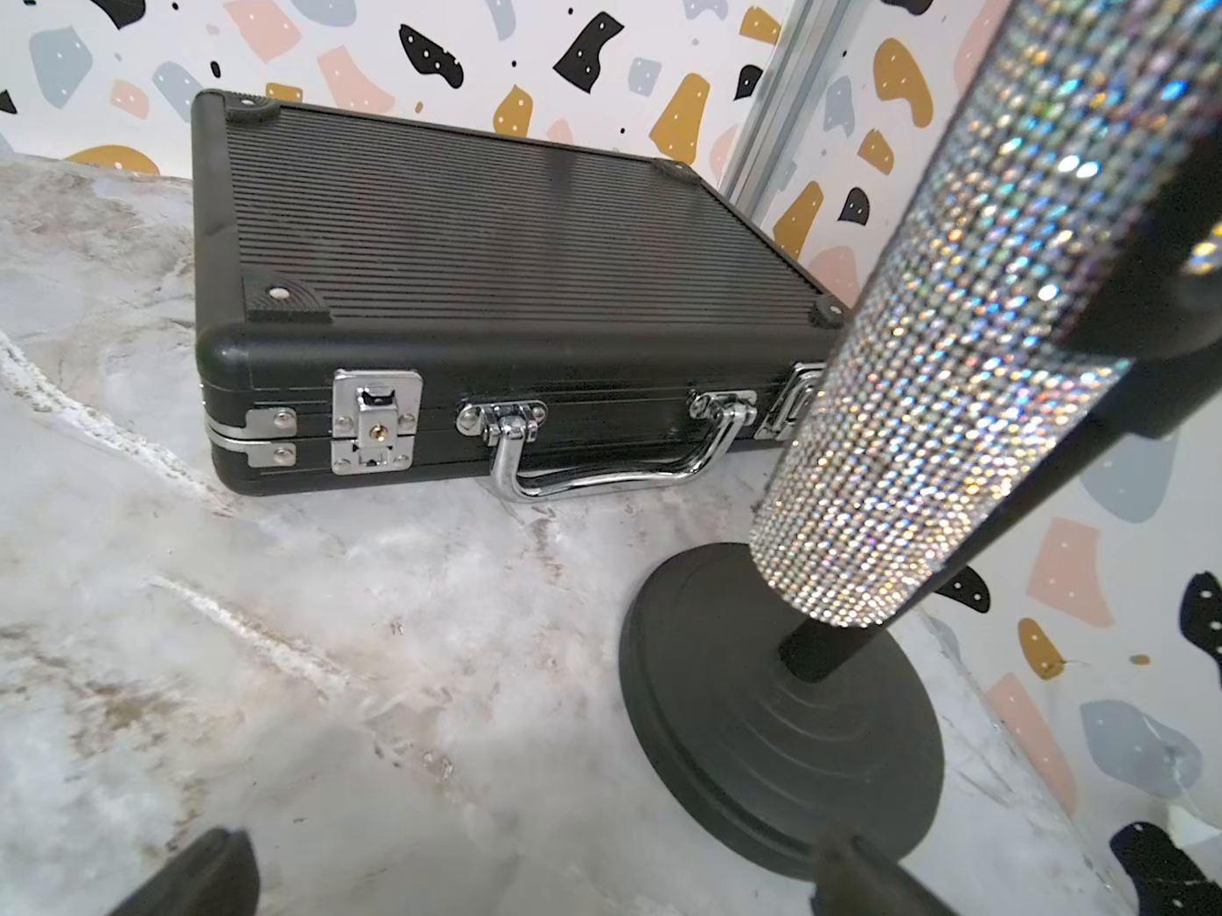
> If you stood where the camera is, facing the same way, which way, right or left, would you turn your head to look straight at the chrome latch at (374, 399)?
left
> Cropping away the half of the image without the chrome latch, which half would be kept, left or right?
left
